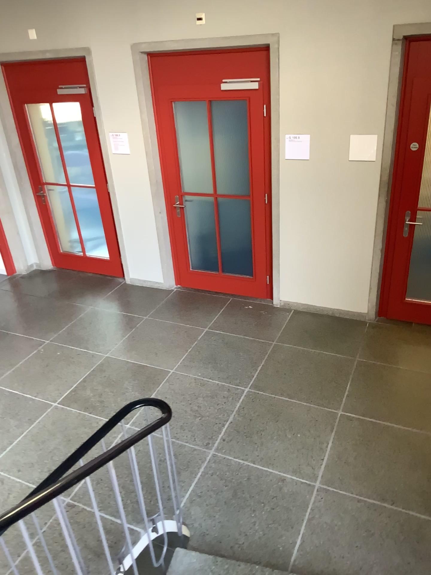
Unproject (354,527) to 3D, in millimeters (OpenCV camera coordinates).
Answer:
(781, 1367, 2693)

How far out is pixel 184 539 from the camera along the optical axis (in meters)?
2.63

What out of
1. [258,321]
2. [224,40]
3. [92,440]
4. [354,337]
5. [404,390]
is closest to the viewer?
[92,440]

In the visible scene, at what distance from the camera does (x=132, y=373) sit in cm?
409

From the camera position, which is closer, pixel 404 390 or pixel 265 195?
pixel 404 390

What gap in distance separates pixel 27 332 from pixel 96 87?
251cm

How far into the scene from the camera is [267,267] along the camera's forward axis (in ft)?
15.7

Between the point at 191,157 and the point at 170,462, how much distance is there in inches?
125

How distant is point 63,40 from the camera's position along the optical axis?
14.9ft

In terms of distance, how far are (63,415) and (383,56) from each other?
361 cm

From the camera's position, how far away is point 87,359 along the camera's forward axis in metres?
4.29

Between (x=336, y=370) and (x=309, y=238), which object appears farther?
(x=309, y=238)

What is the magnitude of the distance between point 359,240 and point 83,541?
317 centimetres

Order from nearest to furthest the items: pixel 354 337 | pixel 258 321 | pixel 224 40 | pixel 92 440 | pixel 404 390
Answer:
1. pixel 92 440
2. pixel 404 390
3. pixel 224 40
4. pixel 354 337
5. pixel 258 321

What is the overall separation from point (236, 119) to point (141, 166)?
1110 millimetres

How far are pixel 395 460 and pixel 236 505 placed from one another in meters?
1.08

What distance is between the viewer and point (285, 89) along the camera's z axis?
3.89 m

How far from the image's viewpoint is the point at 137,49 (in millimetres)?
4250

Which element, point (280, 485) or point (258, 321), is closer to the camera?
point (280, 485)

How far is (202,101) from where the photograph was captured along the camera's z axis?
430 centimetres

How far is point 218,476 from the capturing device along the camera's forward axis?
3.06 m

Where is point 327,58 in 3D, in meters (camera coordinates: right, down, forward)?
(0.86, -1.75, 3.67)

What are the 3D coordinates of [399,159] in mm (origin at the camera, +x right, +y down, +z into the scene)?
(1474, -1016, 3834)
